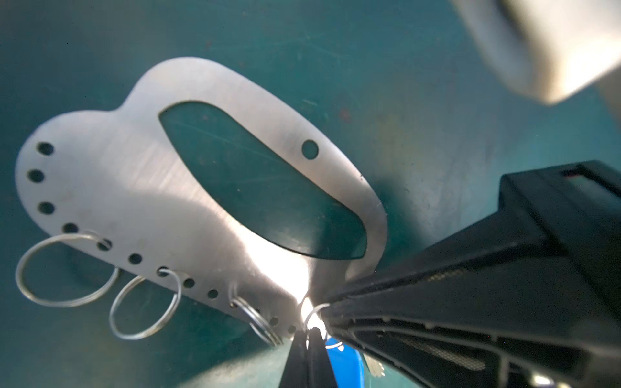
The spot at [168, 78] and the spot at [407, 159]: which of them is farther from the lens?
The spot at [407, 159] is deeper.

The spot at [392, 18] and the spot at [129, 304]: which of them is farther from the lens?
The spot at [392, 18] is deeper.

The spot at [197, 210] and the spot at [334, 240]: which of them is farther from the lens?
The spot at [334, 240] is deeper.

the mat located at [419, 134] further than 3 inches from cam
yes

